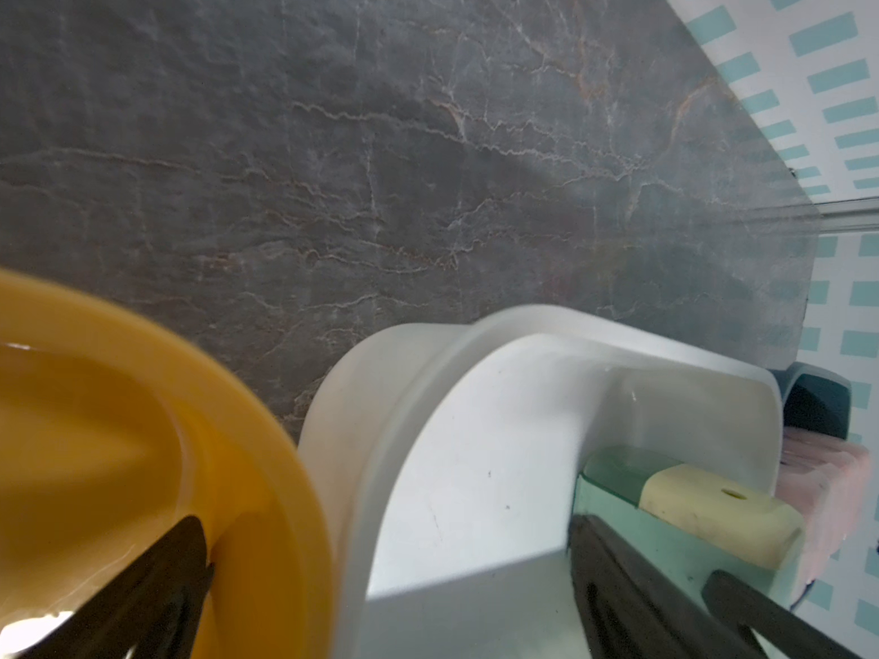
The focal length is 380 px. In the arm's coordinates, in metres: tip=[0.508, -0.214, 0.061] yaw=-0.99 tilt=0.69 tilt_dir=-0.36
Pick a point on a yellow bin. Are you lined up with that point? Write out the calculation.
Yellow bin: pixel (43, 427)
Going straight down, the gripper lands at: (318, 477)
Gap right in the picture ≈ -0.068 m
Gap up in the picture ≈ 0.031 m
Picture right, in the arm's axes = (cos(yaw), sin(yaw)) = (cos(-0.99), sin(-0.99)) = (0.549, -0.836)
Picture up, in the arm's axes = (-sin(yaw), cos(yaw)) = (0.836, 0.549)
Move = gap right × picture right + gap up × picture up = -0.068 × (0.549, -0.836) + 0.031 × (0.836, 0.549) = (-0.011, 0.074) m
Target = tip + move = (0.508, -0.214) + (-0.011, 0.074) = (0.497, -0.140) m
Distance to move = √((-0.011)² + 0.074²) = 0.075 m
Lined up (within 0.02 m)? 0.075 ≥ 0.02, so no
